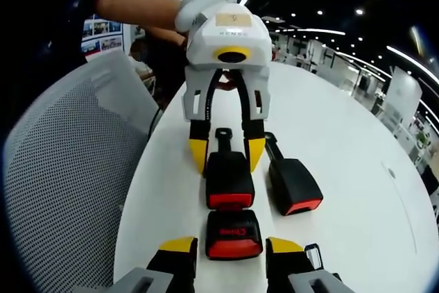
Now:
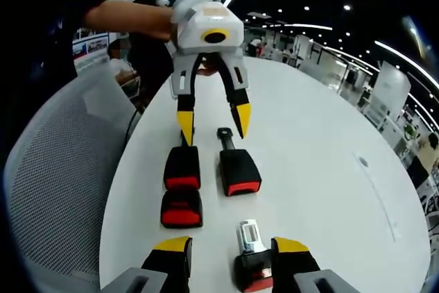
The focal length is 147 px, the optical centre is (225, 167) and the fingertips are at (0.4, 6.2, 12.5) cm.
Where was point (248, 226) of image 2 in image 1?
[314, 251]
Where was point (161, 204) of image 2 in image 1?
[207, 231]
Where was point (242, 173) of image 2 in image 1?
[301, 188]
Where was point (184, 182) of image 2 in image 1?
[233, 199]
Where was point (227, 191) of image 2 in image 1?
[284, 210]
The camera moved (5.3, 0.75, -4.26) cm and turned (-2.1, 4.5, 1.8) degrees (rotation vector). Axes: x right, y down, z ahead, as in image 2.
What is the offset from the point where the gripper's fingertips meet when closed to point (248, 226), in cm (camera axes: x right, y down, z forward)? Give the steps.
Match in image 1: (314, 251)
Lens distortion: too large to triangulate
Estimated depth ≈ 17.4 cm
Right of the camera ≈ 2.9 cm
Down from the camera ≈ 7.5 cm
From the fingertips = (right, down, depth) - fingertips = (2.9, 7.5, 17.4) - (0.4, 6.2, 12.5) = (2.5, 1.3, 4.9) cm
Would the fingertips close on that exact spot? no
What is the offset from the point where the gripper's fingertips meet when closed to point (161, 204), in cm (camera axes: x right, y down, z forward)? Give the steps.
Match in image 1: (207, 231)
Lens distortion: too large to triangulate
Estimated depth ≈ 16.1 cm
Right of the camera ≈ -7.7 cm
Down from the camera ≈ 4.5 cm
From the fingertips = (right, down, depth) - fingertips = (-7.7, 4.5, 16.1) - (0.4, 6.2, 12.5) = (-8.1, -1.7, 3.6) cm
Would the fingertips close on that exact spot? no
